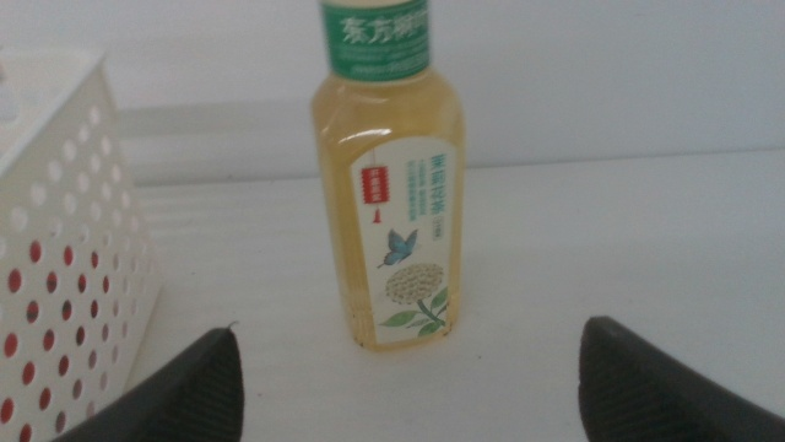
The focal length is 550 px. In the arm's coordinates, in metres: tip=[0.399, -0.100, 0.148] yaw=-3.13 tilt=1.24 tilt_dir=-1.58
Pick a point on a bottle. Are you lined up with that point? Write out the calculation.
Bottle: pixel (391, 210)
Where the gripper would land if lowered straight down: below the image
Offset right in the image ≈ -0.002 m
Offset up in the image ≈ 0.108 m
Image right, in the arm's axes = (cos(yaw), sin(yaw)) = (cos(-3.13), sin(-3.13)) = (-1.000, -0.012)
Image up, in the arm's axes = (-sin(yaw), cos(yaw)) = (0.012, -1.000)
Move = offset right × image right + offset up × image up = -0.002 × (-1.000, -0.012) + 0.108 × (0.012, -1.000) = (0.003, -0.108) m
Target = tip + move = (0.399, -0.100) + (0.003, -0.108) = (0.402, -0.208) m
Distance to move = √(0.003² + (-0.108)²) = 0.108 m
Lined up (within 0.02 m)? 0.108 ≥ 0.02, so no
